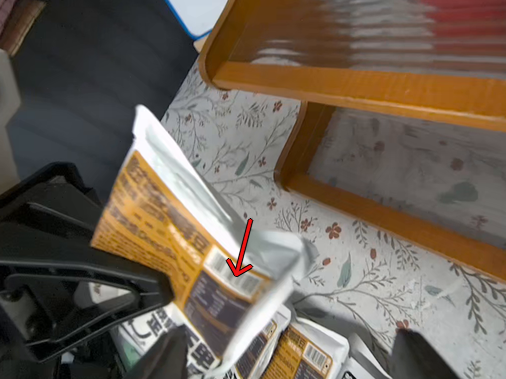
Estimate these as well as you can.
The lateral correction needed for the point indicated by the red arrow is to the left.
